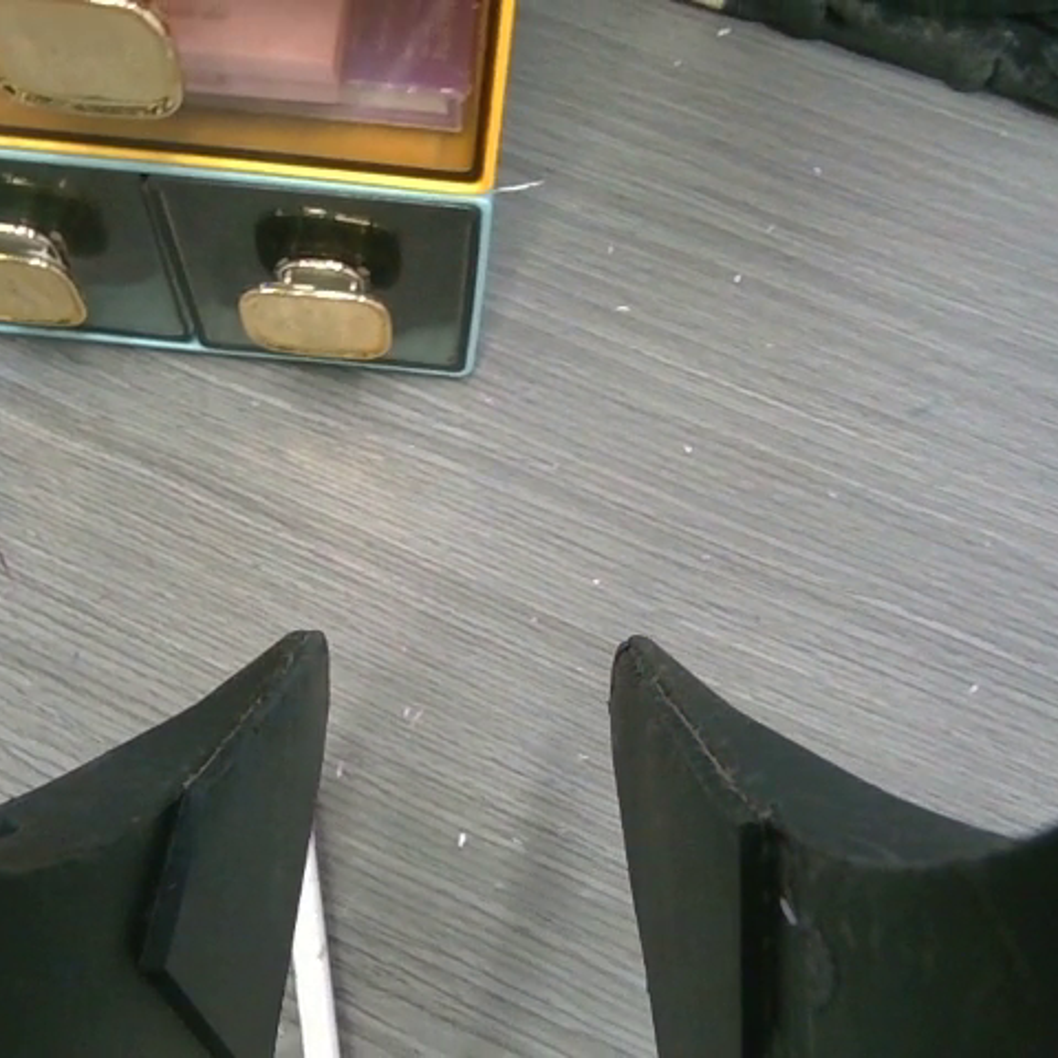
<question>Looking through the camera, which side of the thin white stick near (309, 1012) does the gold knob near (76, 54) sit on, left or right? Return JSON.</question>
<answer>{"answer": "left"}</answer>
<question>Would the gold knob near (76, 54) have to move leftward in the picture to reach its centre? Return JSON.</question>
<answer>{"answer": "no"}</answer>
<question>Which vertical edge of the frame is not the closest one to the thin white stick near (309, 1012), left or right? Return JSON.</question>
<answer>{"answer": "right"}</answer>
